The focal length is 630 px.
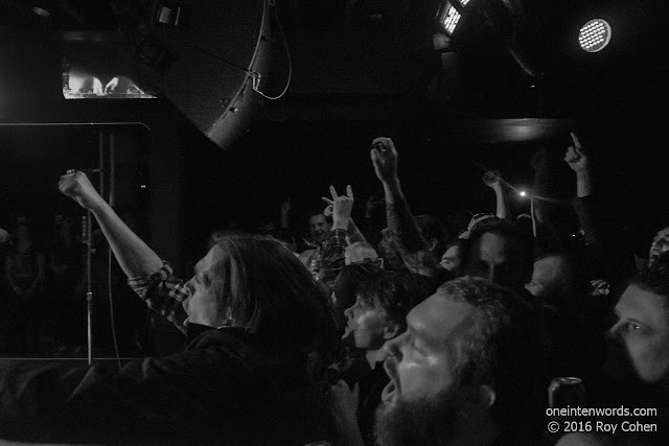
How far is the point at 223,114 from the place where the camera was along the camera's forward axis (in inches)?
125

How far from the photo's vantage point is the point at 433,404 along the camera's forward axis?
4.06 feet

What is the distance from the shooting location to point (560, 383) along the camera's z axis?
1693 millimetres

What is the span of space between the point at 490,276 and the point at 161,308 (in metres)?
1.27

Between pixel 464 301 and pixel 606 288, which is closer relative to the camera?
pixel 464 301

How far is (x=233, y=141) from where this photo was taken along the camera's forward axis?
362 centimetres

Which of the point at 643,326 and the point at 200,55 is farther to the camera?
the point at 200,55

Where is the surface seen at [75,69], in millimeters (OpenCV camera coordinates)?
(-2041, -1212, 4938)

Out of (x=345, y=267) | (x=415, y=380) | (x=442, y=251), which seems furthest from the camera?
(x=442, y=251)

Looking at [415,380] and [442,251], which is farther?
[442,251]

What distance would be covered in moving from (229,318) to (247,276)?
0.37 ft

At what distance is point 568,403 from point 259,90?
98.5 inches

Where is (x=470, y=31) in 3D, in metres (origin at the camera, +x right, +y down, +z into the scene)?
(0.87, -1.22, 4.00)

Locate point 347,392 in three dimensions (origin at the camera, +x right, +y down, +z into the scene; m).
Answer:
(0.04, 0.52, 1.91)

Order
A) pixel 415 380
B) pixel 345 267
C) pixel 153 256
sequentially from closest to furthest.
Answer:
pixel 415 380
pixel 153 256
pixel 345 267

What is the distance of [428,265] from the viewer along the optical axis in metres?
2.95

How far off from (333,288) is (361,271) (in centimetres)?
23

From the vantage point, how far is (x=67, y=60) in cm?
493

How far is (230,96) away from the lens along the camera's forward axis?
317 cm

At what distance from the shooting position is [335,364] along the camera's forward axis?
2.35 m

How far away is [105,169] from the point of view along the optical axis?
306 centimetres

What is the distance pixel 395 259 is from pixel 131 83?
2524 mm

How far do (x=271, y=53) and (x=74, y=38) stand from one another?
2.22 metres
